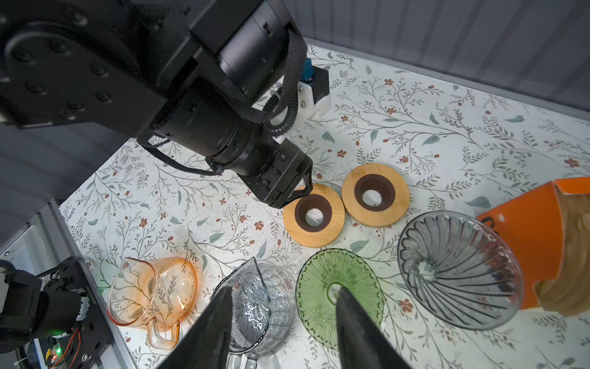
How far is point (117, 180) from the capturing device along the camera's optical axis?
0.502 m

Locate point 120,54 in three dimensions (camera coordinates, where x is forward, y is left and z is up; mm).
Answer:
(103, 81, 58)

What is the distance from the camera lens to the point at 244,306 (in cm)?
31.5

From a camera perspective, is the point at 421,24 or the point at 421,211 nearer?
the point at 421,211

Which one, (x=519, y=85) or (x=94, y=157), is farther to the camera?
(x=94, y=157)

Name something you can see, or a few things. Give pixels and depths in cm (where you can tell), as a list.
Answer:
- orange glass pitcher (153,294)
- grey glass dripper (456,271)
- green glass dripper (335,289)
- orange box (526,243): 23.1 cm
- grey glass carafe (255,307)

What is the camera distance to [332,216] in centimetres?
32.6

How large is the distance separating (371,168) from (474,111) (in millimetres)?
225

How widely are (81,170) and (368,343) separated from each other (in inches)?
29.49

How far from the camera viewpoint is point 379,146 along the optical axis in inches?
15.24

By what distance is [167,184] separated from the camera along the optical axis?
0.463 m

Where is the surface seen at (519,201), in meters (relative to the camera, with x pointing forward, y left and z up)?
(0.240, -0.273, -0.024)

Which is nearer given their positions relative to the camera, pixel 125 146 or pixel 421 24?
pixel 421 24

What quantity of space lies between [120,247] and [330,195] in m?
0.428

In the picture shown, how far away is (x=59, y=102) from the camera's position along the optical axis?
0.335 feet

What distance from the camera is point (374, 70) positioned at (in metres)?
0.469

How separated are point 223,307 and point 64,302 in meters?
0.461

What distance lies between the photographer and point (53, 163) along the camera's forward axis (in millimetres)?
501
